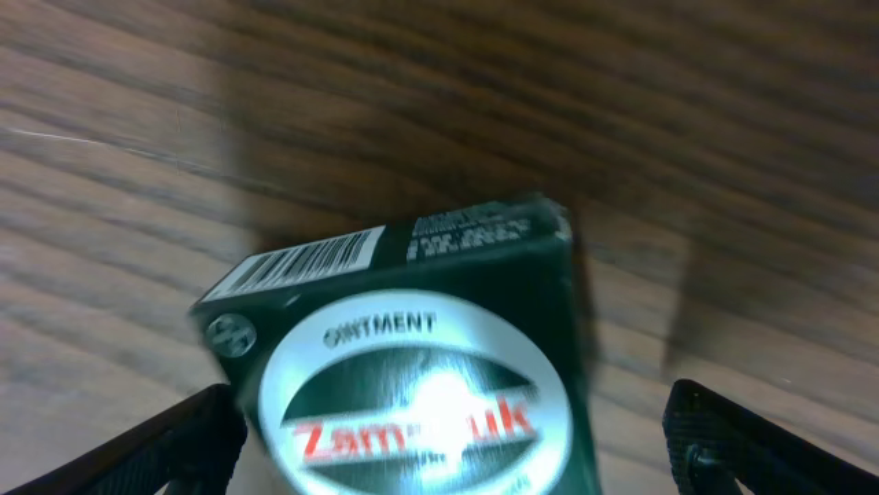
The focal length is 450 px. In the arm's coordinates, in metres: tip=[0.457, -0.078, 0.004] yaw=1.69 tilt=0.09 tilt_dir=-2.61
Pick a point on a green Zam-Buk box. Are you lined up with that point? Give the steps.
Green Zam-Buk box: at (389, 330)
Spot straight below the gripper: (438, 406)
Error right in the picture ≈ -0.008 m
Error up in the picture ≈ 0.026 m
Picture right, in the arm's axes = (cos(yaw), sin(yaw)) = (cos(1.69), sin(1.69)) = (-0.119, 0.993)
Picture up, in the arm's axes = (-sin(yaw), cos(yaw)) = (-0.993, -0.119)
Move = error right · picture right + error up · picture up = -0.008 · (-0.119, 0.993) + 0.026 · (-0.993, -0.119) = (-0.025, -0.011) m
Goal = tip + move = (0.457, -0.078) + (-0.025, -0.011) = (0.432, -0.089) m
Distance to move = √((-0.025)² + (-0.011)²) = 0.027 m
Lined up (within 0.02 m)? 0.027 ≥ 0.02, so no
